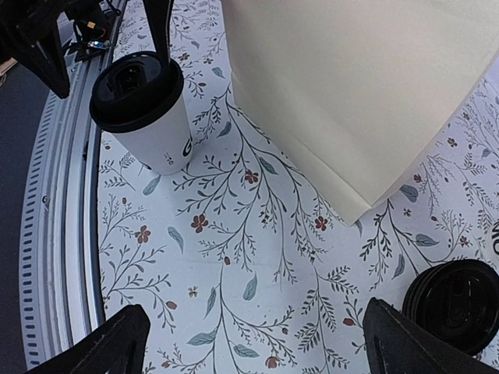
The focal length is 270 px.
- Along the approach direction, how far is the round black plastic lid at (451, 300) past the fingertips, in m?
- 0.050 m
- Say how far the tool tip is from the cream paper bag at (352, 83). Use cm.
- 13.5 cm
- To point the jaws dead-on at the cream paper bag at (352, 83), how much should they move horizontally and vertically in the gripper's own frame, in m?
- right 0.059 m; up 0.081 m
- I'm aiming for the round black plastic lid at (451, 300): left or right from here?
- right
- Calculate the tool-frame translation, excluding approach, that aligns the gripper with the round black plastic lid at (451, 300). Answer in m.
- right 0.175 m; down 0.078 m
